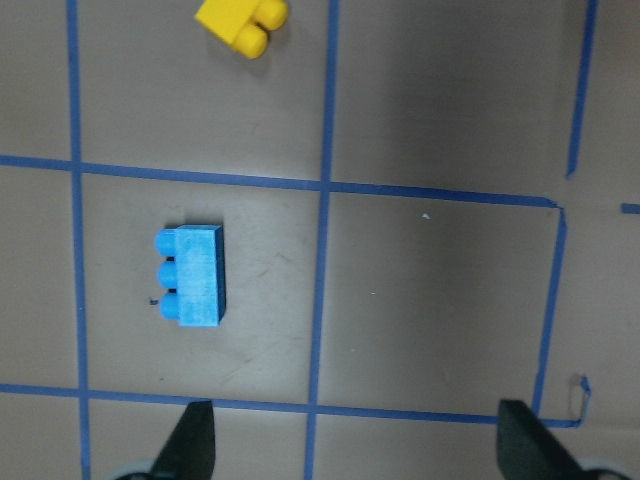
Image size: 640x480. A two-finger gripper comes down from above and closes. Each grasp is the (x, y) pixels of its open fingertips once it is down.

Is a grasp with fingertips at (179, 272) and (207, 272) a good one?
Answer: No

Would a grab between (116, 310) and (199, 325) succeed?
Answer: No

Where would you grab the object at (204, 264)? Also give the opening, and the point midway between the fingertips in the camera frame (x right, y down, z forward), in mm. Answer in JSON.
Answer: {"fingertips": [[152, 272], [234, 272]], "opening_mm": 80, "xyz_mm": [-128, 30, 458]}

